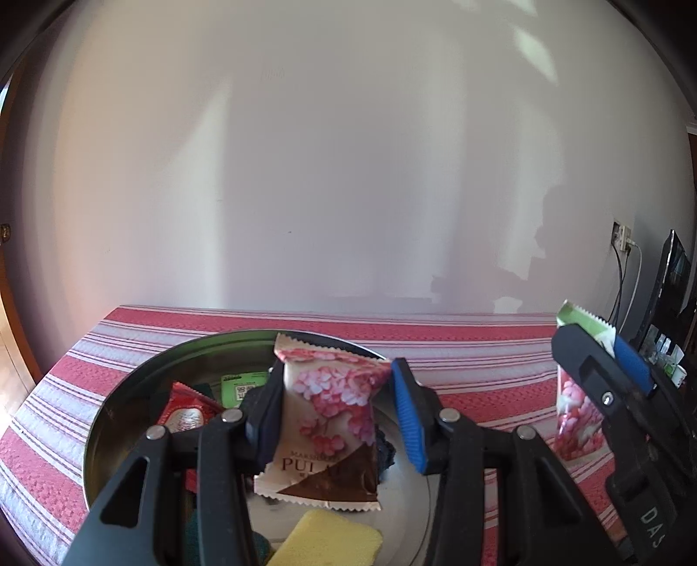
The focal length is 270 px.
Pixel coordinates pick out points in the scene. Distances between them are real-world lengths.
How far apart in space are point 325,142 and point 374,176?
0.09 metres

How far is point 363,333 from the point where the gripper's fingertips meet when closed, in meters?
0.29

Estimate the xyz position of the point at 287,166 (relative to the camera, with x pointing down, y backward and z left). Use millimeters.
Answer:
(-197, -369, 80)

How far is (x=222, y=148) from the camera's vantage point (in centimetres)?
34.3

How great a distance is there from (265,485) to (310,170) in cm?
39.5

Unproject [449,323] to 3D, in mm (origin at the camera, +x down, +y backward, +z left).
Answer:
(51, -468, -203)

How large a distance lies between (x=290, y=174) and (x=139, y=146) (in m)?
0.29

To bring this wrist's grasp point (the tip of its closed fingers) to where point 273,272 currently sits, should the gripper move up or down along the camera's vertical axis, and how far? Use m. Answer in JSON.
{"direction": "up", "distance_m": 0.075}

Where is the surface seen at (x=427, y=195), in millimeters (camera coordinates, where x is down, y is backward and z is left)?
(-167, -403, -144)

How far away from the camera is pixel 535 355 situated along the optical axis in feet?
1.21

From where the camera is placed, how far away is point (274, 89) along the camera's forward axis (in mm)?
312

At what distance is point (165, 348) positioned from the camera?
0.33 m

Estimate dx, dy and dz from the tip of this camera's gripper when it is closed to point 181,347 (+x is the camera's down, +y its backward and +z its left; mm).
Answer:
(18, -109, 165)

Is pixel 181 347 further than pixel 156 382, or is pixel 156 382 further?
pixel 181 347

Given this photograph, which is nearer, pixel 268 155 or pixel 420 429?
pixel 420 429

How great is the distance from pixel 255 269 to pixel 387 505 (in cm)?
38.7

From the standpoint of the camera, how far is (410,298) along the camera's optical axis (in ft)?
1.57

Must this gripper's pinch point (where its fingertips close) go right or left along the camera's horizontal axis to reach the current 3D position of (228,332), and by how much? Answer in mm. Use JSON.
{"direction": "left", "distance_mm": 120}

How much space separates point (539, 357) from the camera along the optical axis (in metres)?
0.36

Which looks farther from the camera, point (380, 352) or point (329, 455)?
point (380, 352)

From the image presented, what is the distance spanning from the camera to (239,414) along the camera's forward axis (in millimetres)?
78

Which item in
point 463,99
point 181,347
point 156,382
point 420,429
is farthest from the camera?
point 463,99

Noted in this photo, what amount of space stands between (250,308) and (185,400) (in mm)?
294

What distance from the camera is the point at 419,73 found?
0.31 m

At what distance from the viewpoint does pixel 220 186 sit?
36.8 cm

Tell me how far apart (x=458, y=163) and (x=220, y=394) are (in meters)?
0.47

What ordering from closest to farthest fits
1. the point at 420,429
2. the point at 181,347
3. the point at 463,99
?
the point at 420,429 < the point at 181,347 < the point at 463,99
